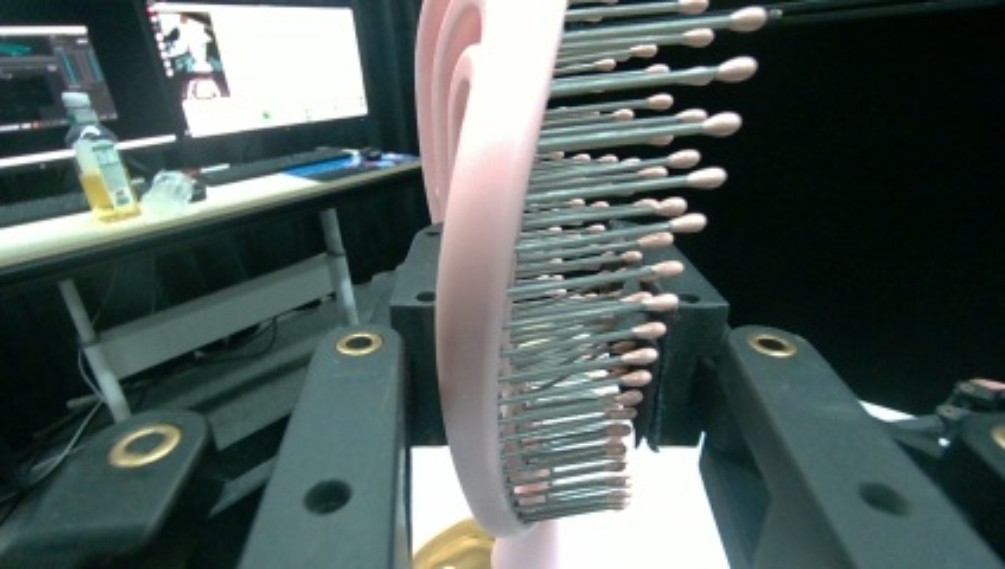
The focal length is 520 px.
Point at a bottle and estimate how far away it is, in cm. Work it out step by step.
Location: (103, 174)
Edges: (78, 162), (115, 148)
Apparent span = √((115 - 78)² + (162 - 148)²) = 40 px
True span ≈ 7.5 cm
Depth = focal length × true span / apparent span = 520 × 7.5 / 40 = 97.5 cm
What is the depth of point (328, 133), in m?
1.933
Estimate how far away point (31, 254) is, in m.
0.849
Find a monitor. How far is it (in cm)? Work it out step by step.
Location: (259, 60)
Edges: (164, 72), (360, 47)
Apparent span = √((360 - 164)² + (72 - 47)²) = 198 px
True span ≈ 60.8 cm
Depth = focal length × true span / apparent span = 520 × 60.8 / 198 = 159.7 cm
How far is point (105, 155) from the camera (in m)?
1.019
